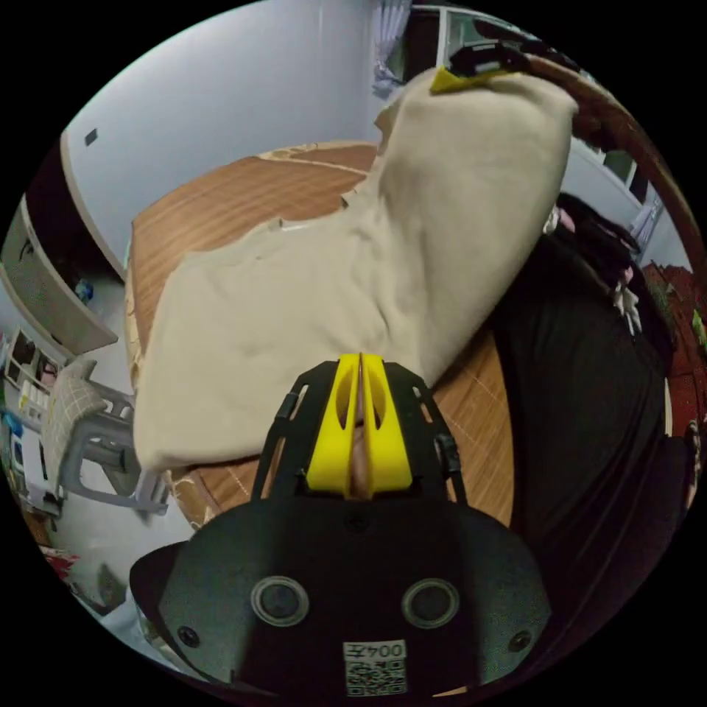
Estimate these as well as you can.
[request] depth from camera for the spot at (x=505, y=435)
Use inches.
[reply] Maybe 10.0 in.
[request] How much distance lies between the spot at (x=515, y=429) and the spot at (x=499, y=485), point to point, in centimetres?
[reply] ~8.9 cm
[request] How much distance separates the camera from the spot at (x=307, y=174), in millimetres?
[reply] Around 663 mm.
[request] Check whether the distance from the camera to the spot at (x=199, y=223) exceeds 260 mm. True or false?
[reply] True.
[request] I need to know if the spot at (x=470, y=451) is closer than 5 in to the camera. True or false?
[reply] False.
